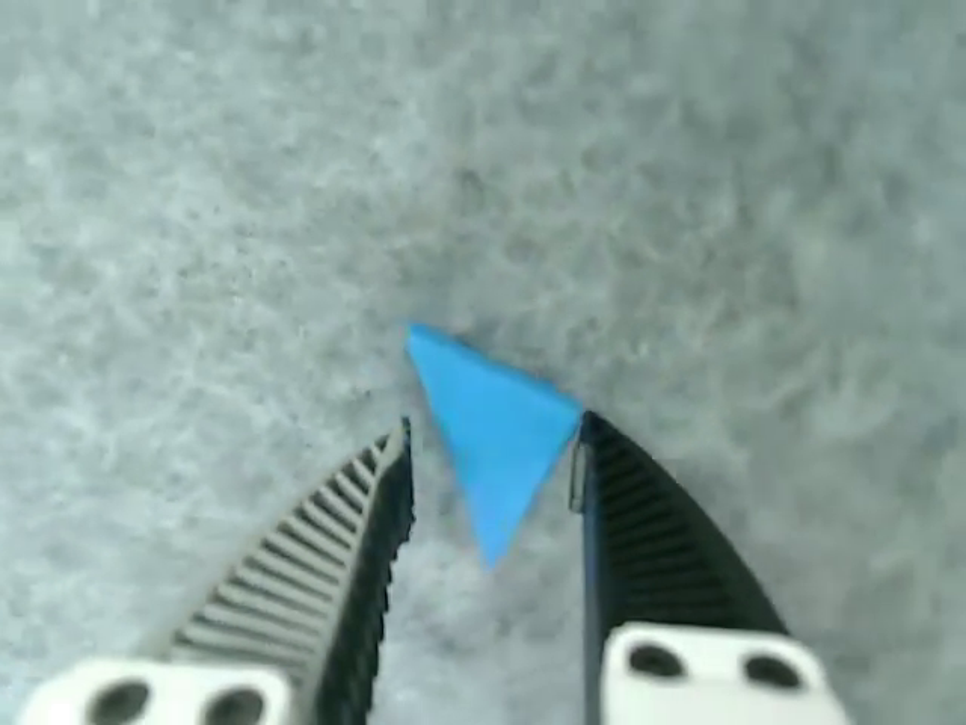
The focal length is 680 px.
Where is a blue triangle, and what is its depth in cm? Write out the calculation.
Location: (491, 416)
Endpoints: (447, 447), (576, 400)
Span in the image = √((576 - 447)² + (447 - 400)²) = 137 px
True span ≈ 2.4 cm
Depth = focal length · true span / span in the image = 680 · 2.4 / 137 = 11.9 cm
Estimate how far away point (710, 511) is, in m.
0.127
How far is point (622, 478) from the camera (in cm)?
10.7
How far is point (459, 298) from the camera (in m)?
0.113
